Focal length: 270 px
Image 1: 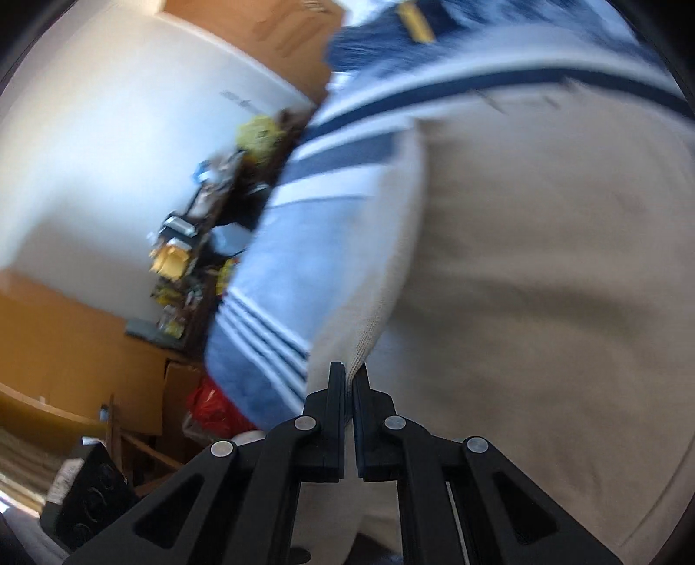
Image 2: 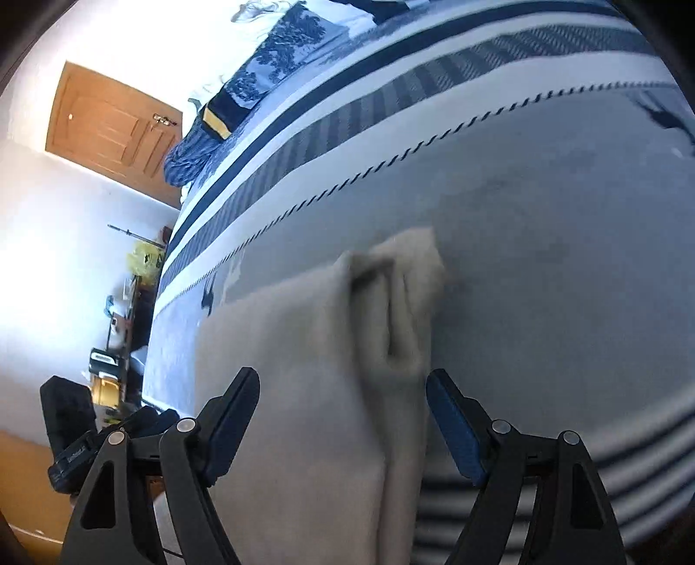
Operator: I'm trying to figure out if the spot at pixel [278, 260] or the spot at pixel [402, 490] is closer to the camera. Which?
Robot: spot at pixel [402, 490]
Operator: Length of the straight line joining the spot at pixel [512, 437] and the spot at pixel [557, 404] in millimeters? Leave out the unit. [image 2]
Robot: 71
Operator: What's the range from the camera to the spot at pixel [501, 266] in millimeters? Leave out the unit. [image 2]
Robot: 136
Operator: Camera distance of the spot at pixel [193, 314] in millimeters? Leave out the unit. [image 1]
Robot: 1303
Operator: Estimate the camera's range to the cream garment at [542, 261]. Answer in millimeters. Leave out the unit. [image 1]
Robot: 179
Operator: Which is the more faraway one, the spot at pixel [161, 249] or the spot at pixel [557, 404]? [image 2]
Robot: spot at pixel [161, 249]
